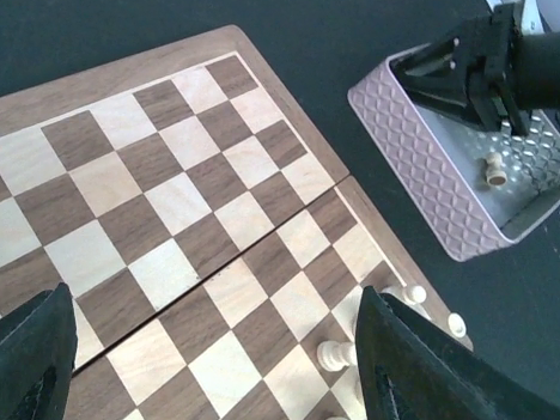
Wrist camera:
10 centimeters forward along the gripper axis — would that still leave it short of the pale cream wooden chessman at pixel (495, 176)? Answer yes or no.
yes
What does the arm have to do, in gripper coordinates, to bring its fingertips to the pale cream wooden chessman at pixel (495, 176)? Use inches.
The gripper should go 9.9 inches to the right, 5.1 inches down and 12.1 inches forward.
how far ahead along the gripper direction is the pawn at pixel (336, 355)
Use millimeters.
I'd say 109 millimeters.
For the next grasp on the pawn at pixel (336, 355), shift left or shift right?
The answer is right.
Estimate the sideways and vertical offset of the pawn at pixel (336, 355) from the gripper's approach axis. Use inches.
The in-plane displacement from the gripper axis to the pawn at pixel (336, 355) amounts to 2.5 inches to the right and 5.3 inches down.
